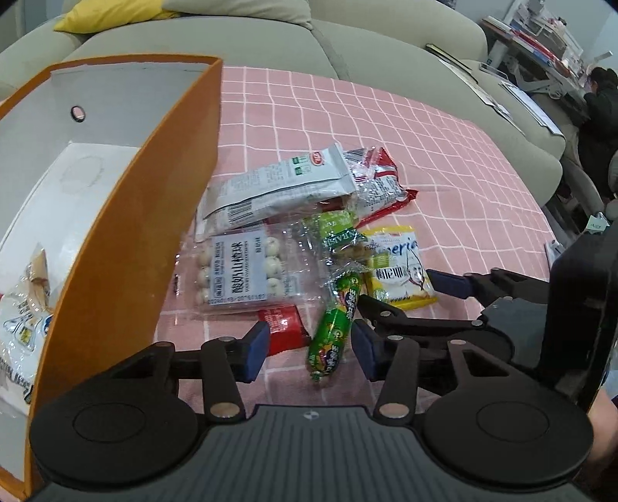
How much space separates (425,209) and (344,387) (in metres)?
0.23

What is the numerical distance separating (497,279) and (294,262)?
0.16m

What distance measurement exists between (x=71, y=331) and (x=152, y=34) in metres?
0.74

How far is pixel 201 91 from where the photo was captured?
0.17 meters

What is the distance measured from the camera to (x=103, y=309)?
10.5 cm

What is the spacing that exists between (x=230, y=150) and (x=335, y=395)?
0.877 feet

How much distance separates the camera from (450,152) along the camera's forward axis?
1.409 ft

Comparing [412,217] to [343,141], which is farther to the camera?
[343,141]

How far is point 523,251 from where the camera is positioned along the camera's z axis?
34.6 cm

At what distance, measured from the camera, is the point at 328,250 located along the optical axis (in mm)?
213

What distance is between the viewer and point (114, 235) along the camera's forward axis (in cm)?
10.8

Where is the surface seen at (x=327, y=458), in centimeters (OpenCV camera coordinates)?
(0.3, 3.8, 4.5)

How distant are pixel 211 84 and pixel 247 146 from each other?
0.12 m

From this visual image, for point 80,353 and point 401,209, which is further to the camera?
point 401,209

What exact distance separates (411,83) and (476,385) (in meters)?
0.72

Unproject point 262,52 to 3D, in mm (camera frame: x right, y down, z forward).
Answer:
(-102, -431, 483)

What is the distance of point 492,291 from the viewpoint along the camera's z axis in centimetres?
18.4

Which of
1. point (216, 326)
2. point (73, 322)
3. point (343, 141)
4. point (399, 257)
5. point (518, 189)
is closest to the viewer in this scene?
point (73, 322)

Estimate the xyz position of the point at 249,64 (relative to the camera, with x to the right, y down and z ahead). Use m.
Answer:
(-0.114, -0.361, 0.440)

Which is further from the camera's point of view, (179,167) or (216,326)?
(216,326)

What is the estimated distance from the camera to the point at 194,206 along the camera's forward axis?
237 millimetres

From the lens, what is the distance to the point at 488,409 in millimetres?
52

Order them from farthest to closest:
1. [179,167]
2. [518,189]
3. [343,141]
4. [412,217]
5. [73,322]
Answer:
[518,189], [343,141], [412,217], [179,167], [73,322]
